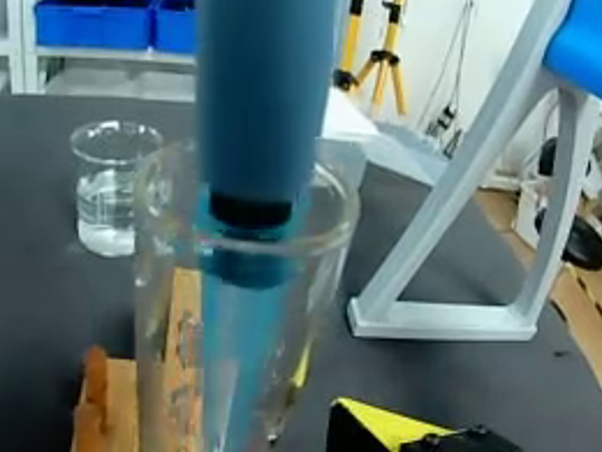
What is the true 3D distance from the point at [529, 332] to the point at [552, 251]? 7.6 cm
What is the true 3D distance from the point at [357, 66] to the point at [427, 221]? 213.0 cm
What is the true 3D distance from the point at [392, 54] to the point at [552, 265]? 168.9 cm
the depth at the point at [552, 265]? 32.7 cm
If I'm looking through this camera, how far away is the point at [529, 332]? 36.0 cm
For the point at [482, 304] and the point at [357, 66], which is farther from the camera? the point at [357, 66]
